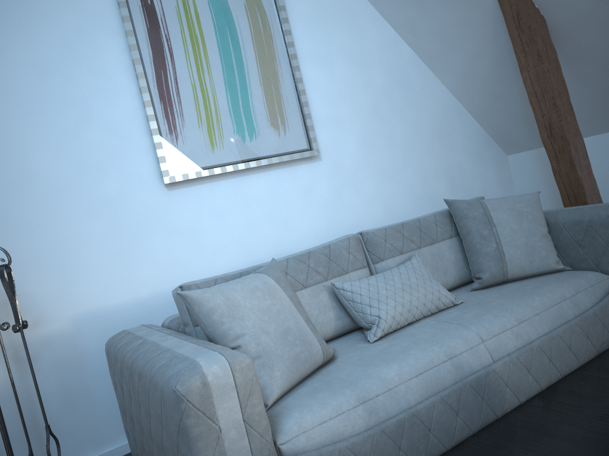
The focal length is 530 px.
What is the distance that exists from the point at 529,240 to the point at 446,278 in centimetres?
45

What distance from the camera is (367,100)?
135 inches

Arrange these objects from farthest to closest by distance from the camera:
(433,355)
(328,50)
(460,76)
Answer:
(460,76) → (328,50) → (433,355)

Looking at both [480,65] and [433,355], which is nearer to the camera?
[433,355]

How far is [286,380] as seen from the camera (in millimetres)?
1820

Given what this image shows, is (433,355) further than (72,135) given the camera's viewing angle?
No

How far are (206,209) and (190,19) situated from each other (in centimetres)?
102

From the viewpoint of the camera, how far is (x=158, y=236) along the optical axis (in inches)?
106

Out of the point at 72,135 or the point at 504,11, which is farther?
the point at 504,11

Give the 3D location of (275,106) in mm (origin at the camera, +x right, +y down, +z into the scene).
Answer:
(-170, -702, 3043)

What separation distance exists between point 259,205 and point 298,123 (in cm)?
56

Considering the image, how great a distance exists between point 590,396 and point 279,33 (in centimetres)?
243

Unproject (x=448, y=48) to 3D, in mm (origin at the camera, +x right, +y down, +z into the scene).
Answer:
(957, -1190, 3501)

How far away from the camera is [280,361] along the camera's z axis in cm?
183

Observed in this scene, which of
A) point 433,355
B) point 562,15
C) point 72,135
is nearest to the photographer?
point 433,355

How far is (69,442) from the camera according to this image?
2.41 meters

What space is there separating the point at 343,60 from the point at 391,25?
0.51 metres

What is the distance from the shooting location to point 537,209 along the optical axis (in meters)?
2.74

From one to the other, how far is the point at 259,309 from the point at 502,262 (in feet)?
4.39

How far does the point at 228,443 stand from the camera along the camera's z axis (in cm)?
144

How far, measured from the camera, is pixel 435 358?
195cm

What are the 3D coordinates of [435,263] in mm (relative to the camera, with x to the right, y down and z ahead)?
(666, 181, 2692)

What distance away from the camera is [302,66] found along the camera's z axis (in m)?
3.20
